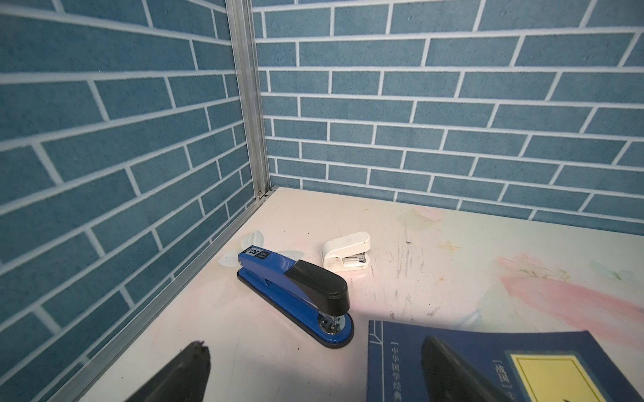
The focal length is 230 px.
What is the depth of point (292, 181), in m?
0.551
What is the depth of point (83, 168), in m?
0.222
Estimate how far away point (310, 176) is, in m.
0.530
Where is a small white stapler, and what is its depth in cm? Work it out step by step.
Location: (345, 250)
Endpoints: (321, 254), (369, 249)
Size in the image = sqrt((369 - 321)^2 + (254 - 249)^2) = 48 px
Physical size: about 6.0 cm
Distance from the camera = focal length * physical size / size in the image = 230 * 6.0 / 48 = 28.8 cm
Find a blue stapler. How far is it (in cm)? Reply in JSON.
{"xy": [303, 289], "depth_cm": 21.4}
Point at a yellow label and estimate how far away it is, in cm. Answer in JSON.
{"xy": [555, 379], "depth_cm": 12.4}
